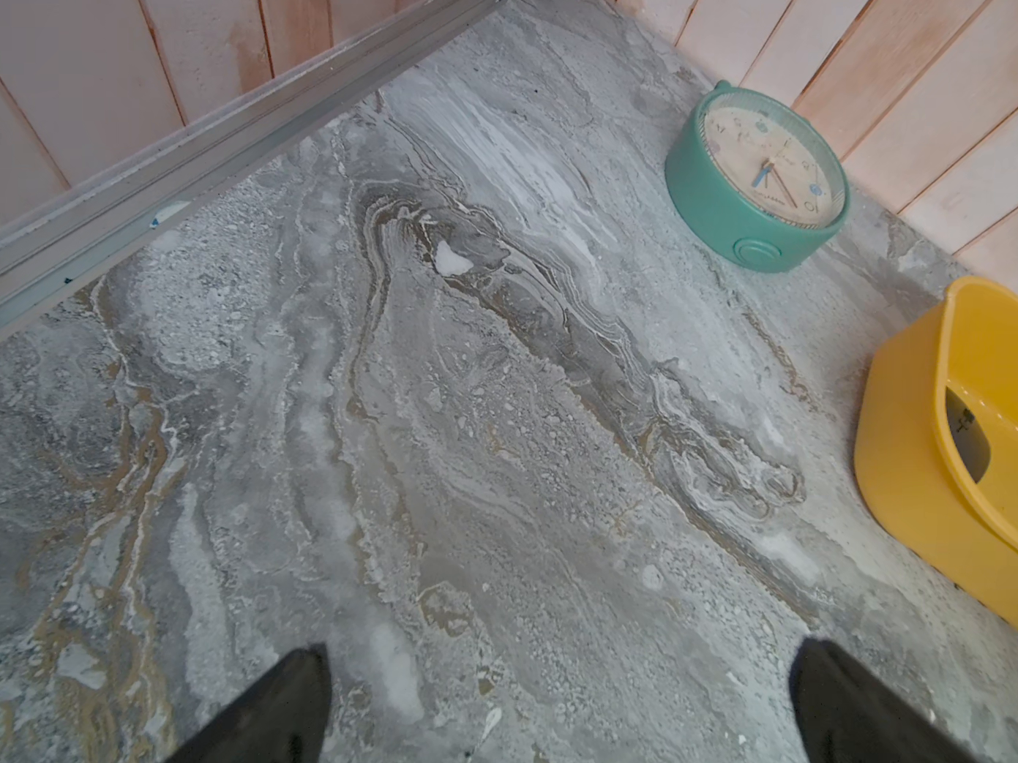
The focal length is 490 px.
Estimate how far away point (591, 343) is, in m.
0.265
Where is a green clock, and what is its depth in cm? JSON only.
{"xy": [757, 181], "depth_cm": 31.8}
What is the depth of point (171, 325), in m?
0.203
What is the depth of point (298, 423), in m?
0.203
